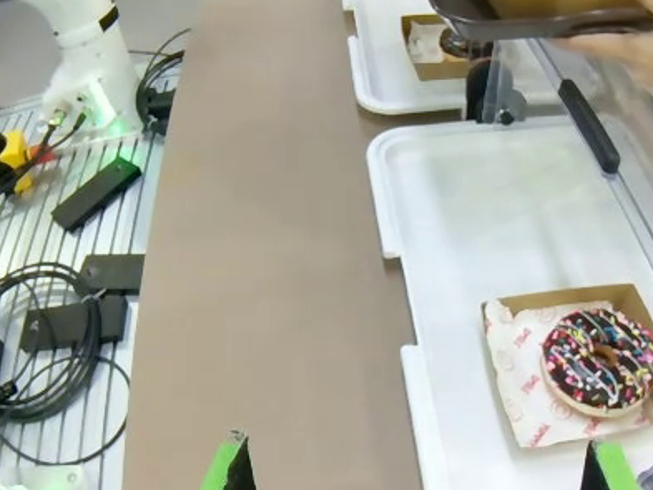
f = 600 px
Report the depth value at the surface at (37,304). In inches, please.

30.3 inches

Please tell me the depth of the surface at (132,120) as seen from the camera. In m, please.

1.007 metres

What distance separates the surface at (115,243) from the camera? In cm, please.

83.8 centimetres

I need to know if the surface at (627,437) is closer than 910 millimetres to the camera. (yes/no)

yes

